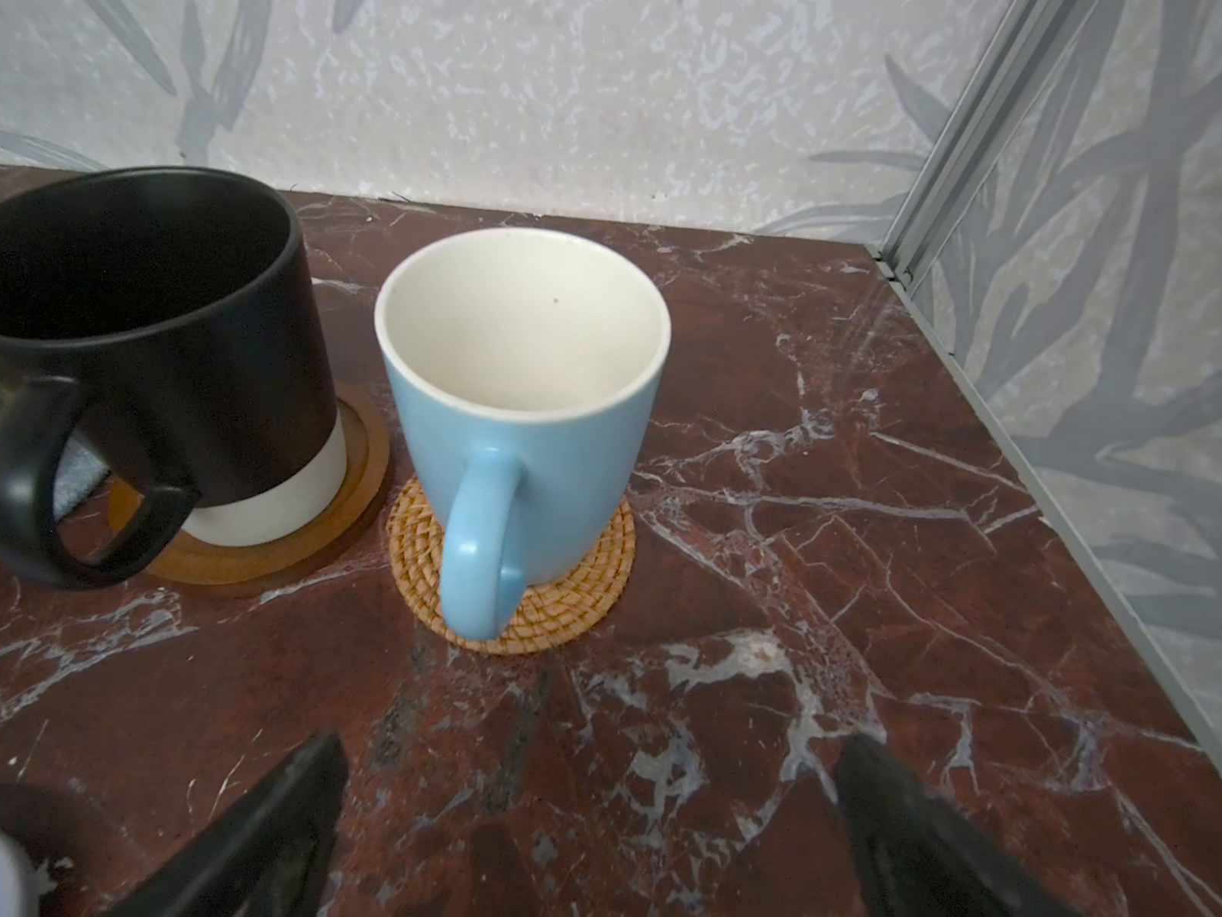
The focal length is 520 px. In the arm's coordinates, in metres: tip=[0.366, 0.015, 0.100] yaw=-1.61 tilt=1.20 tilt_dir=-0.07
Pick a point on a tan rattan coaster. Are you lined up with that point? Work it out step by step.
Tan rattan coaster: at (583, 587)
Spot straight below the gripper: (551, 841)
Error right in the picture ≈ 0.010 m
Error up in the picture ≈ 0.080 m
Picture right, in the arm's axes = (cos(yaw), sin(yaw)) = (cos(-1.61), sin(-1.61)) = (-0.039, -0.999)
Picture up, in the arm's axes = (-sin(yaw), cos(yaw)) = (0.999, -0.039)
Move = error right * picture right + error up * picture up = 0.010 * (-0.039, -0.999) + 0.080 * (0.999, -0.039) = (0.080, -0.013) m
Goal = tip + move = (0.366, 0.015) + (0.080, -0.013) = (0.446, 0.002) m
Length of the move = sqrt(0.080^2 + (-0.013)^2) = 0.081 m
Lined up (within 0.02 m)? 0.081 >= 0.02, so no
